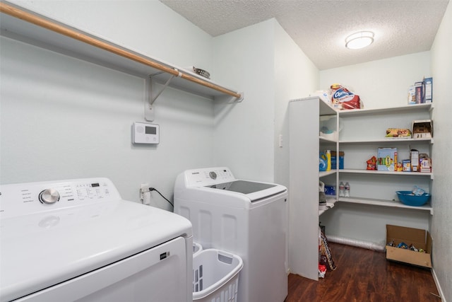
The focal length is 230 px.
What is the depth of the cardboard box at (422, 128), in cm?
253.9
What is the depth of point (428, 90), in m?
2.465
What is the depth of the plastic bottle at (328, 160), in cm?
276.0
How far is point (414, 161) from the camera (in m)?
2.613
